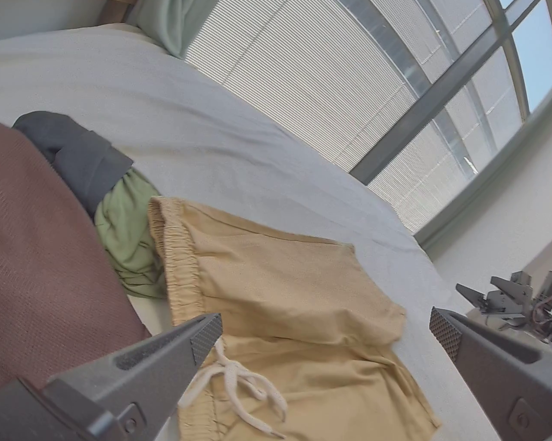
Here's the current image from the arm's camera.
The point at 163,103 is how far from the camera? 453 mm
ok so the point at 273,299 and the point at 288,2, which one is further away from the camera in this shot the point at 288,2
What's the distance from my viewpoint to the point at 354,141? 1334 mm
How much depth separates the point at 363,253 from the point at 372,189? 931 mm
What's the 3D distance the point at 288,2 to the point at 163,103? 852 mm
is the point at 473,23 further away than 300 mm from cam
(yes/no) yes
